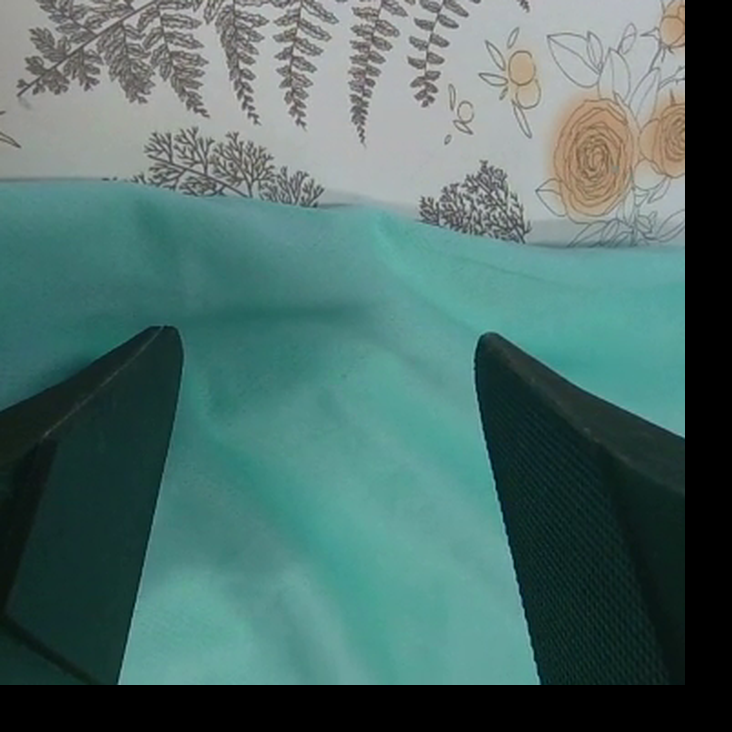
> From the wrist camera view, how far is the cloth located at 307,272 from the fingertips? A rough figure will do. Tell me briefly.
Roughly 3 centimeters.
